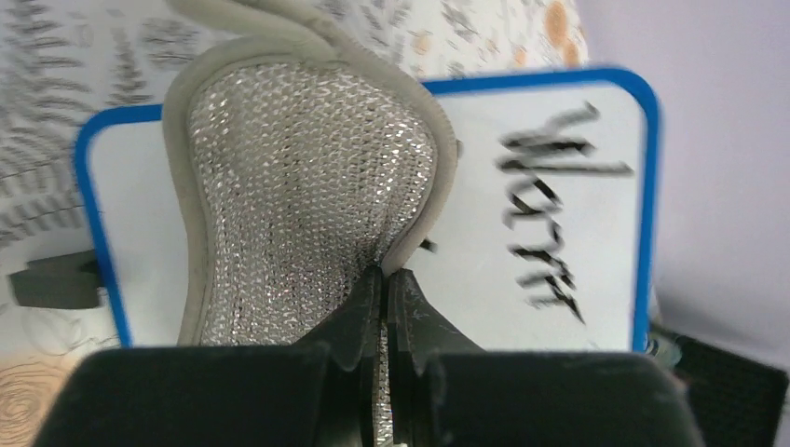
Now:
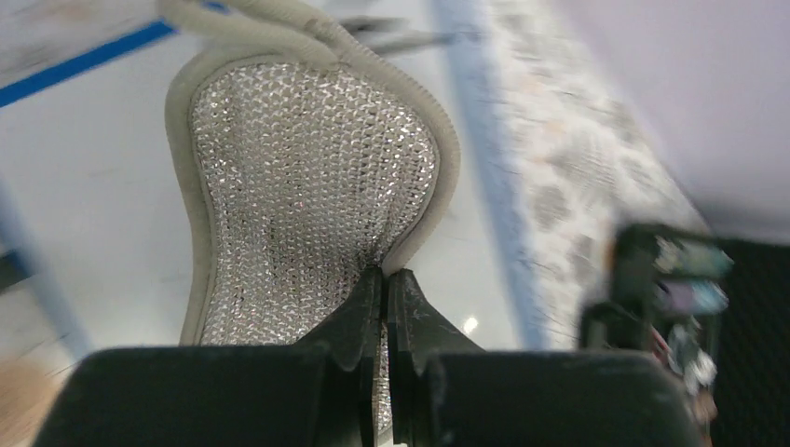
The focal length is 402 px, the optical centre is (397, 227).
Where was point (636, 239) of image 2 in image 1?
hidden
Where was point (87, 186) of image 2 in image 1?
hidden
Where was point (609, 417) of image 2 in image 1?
on the gripper
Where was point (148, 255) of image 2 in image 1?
hidden
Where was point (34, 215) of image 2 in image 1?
[131, 203]
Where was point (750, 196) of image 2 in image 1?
[708, 306]
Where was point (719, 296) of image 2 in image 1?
hidden
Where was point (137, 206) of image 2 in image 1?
hidden
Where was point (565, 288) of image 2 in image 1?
hidden
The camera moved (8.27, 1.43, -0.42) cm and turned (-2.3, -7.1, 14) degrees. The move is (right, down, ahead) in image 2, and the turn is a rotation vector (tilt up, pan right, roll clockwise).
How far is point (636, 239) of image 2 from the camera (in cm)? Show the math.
Same point in image 1: hidden, so can't triangulate
Depth by eye ≈ 48.1 cm
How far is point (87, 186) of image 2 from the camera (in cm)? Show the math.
Same point in image 1: hidden, so can't triangulate
Depth by eye ≈ 20.8 cm
